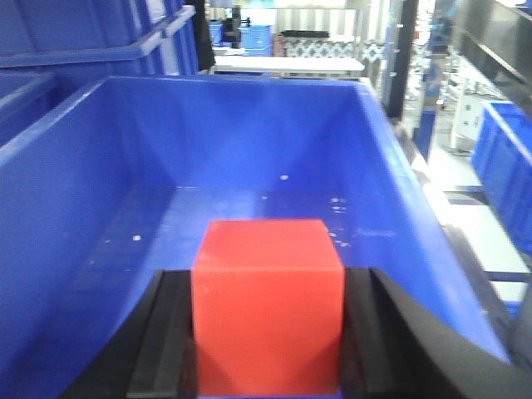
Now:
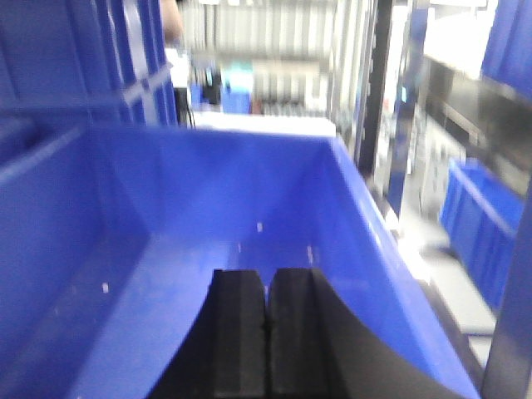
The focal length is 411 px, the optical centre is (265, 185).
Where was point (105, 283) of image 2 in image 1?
[136, 235]
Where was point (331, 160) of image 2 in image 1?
[358, 108]
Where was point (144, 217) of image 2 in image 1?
[169, 168]
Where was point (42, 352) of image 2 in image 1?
[82, 299]
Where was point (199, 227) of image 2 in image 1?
[224, 177]
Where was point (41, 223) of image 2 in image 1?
[70, 178]
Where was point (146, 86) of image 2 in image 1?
[164, 31]
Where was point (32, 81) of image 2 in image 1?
[49, 31]
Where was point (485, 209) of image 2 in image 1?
[519, 153]
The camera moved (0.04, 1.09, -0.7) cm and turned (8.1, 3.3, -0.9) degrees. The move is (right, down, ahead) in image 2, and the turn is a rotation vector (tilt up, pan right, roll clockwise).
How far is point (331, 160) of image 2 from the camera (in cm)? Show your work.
Same point in image 1: (358, 108)
Lens distortion: small
Without the rotation = (358, 108) rotated by (-8.1, -3.3, 0.9) degrees = (333, 169)
Parallax in y = 169 - 160 = 9 px, too small to triangulate
Depth: about 51.4 cm
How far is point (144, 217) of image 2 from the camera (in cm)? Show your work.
Same point in image 1: (169, 168)
Lens distortion: small
Without the rotation = (169, 168) rotated by (-8.1, -3.3, 0.9) degrees = (143, 225)
Parallax in y = 225 - 217 = 8 px, too small to triangulate
Depth: about 58.9 cm
